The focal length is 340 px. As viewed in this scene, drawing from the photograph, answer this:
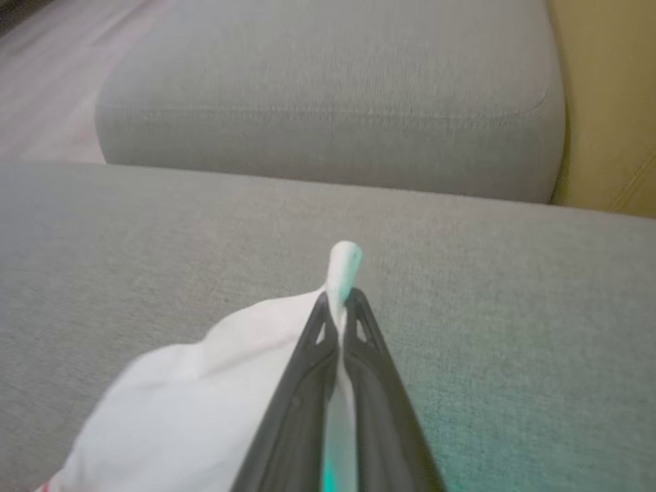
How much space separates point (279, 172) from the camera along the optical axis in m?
0.39

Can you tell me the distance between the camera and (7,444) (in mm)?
143

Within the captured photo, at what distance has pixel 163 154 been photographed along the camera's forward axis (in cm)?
42.7

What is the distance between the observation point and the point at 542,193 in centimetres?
33.9

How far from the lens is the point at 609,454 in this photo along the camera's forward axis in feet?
0.36

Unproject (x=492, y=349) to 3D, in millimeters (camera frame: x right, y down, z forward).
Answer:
(71, 45, 139)

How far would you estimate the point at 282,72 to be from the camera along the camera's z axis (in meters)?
0.38

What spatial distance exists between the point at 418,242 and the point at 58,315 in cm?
20.7

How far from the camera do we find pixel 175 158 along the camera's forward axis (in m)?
0.42

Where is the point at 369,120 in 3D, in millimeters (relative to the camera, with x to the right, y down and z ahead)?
(41, -123, 339)

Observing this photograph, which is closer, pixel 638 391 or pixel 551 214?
pixel 638 391

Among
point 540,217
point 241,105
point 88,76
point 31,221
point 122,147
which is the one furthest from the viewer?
point 88,76

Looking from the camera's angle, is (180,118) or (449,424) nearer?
(449,424)

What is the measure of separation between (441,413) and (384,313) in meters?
0.05

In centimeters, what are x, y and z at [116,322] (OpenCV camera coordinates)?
(-11.3, 4.1, 17.8)

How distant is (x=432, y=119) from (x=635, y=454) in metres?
0.29

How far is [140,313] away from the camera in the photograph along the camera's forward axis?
0.18 meters

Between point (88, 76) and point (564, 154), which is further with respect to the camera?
point (88, 76)

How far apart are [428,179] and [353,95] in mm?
113

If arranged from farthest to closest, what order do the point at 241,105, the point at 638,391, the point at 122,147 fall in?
the point at 122,147, the point at 241,105, the point at 638,391

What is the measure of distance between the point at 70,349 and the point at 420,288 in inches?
7.22

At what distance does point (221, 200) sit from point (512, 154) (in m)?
0.27

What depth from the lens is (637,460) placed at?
0.11m
